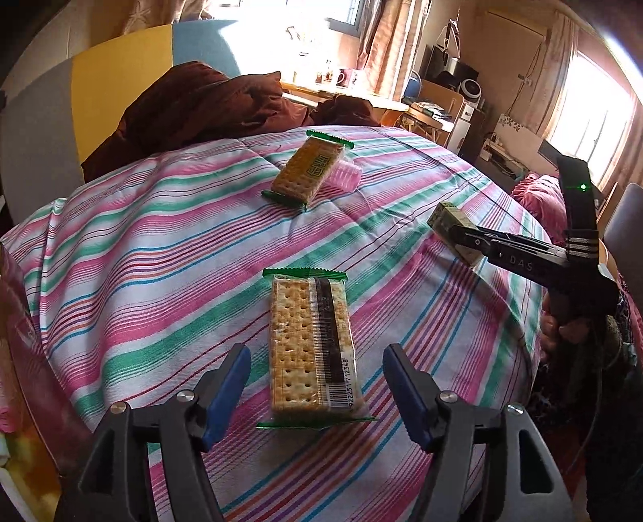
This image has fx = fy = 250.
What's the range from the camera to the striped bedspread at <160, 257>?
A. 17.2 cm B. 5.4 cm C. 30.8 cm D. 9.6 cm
A
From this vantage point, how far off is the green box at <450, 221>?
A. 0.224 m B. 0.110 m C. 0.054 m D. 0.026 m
A
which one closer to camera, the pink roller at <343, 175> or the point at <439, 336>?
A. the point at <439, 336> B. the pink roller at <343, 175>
A
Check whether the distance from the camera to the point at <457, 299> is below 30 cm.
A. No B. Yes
B
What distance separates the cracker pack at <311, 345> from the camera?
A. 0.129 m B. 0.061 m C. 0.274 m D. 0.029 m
A
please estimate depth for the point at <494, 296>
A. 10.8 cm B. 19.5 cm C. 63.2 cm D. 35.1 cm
B
